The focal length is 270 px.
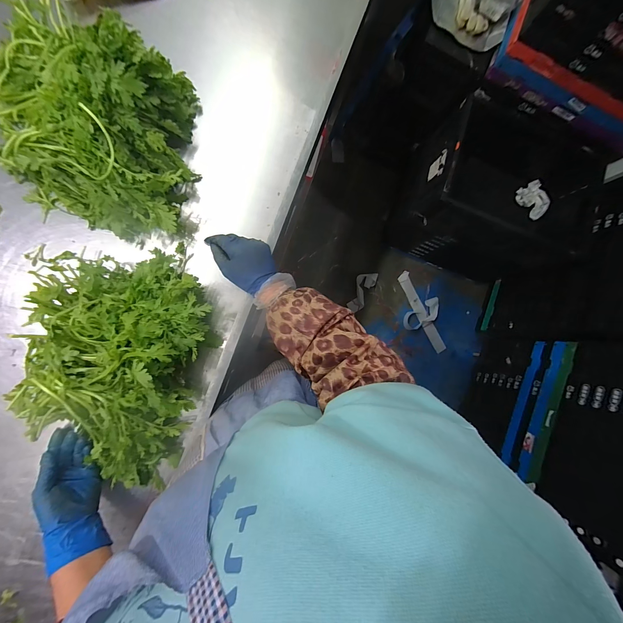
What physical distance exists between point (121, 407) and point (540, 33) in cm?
128.6

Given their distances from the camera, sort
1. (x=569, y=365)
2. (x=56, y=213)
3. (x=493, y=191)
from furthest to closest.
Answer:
(x=493, y=191), (x=569, y=365), (x=56, y=213)

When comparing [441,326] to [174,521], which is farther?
[441,326]

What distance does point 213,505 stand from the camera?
216mm

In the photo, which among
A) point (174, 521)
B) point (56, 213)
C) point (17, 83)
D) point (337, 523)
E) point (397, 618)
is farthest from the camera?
point (56, 213)

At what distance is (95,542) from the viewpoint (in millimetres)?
364

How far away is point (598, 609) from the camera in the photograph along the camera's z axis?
10.5 cm

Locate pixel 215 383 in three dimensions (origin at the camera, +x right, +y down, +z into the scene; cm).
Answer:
(-16.0, 12.0, 44.6)

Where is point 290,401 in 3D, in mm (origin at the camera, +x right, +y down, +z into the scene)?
(-31, 133, 398)

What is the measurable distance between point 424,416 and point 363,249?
1.252 meters

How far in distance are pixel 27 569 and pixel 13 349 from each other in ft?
1.119

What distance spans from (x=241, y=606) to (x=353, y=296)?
48.99 inches

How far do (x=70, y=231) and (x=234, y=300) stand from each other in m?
0.287

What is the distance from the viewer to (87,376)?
40.9cm

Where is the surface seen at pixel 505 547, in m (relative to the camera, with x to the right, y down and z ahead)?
(0.088, 0.107, 0.121)

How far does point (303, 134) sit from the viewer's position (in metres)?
0.501

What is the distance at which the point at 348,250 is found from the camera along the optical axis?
1.376 metres

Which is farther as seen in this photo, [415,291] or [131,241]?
[415,291]

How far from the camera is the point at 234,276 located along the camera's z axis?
16.73 inches

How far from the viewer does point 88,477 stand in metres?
0.408

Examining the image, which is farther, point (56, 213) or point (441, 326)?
point (441, 326)

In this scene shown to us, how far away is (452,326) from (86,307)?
154.1 centimetres

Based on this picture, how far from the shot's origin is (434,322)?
1.409m
